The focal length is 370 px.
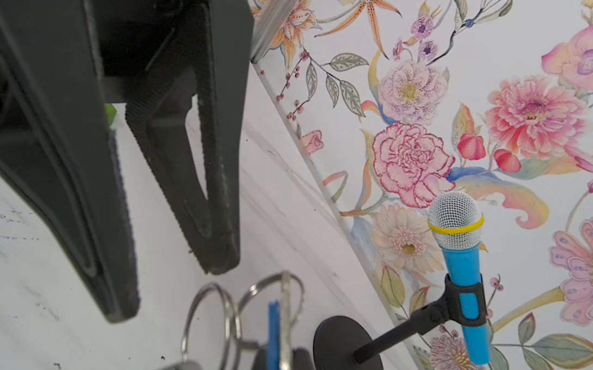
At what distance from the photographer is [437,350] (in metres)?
0.640

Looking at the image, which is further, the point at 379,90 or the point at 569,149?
the point at 379,90

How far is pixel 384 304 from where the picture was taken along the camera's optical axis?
67.7 centimetres

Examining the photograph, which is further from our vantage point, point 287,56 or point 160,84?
point 287,56

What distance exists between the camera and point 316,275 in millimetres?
583

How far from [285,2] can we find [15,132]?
0.798 metres

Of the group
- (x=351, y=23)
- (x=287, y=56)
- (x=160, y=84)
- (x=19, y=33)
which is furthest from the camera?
(x=287, y=56)

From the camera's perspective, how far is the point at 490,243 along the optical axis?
0.583m

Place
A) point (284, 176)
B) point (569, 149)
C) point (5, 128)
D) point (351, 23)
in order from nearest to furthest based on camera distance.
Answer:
point (5, 128) < point (569, 149) < point (284, 176) < point (351, 23)

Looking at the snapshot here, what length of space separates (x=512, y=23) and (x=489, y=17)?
3.4 centimetres

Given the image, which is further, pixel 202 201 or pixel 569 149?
pixel 569 149

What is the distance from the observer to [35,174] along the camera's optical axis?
102mm

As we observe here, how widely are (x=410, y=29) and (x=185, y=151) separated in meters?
0.610

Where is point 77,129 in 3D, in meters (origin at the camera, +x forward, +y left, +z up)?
(0.079, 0.049, 0.012)

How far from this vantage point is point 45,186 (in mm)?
101

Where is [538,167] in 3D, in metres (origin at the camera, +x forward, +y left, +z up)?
(0.535, -0.340, 0.025)

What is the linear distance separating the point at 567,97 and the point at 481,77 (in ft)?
0.369

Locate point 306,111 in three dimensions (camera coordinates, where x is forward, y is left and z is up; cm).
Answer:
(80.6, -2.0, 15.6)

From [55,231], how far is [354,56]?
694mm

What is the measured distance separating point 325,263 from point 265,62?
507 mm

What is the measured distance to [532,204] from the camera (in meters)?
0.543

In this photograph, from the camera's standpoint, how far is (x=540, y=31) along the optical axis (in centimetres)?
52.2

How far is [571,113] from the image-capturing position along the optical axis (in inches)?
19.87
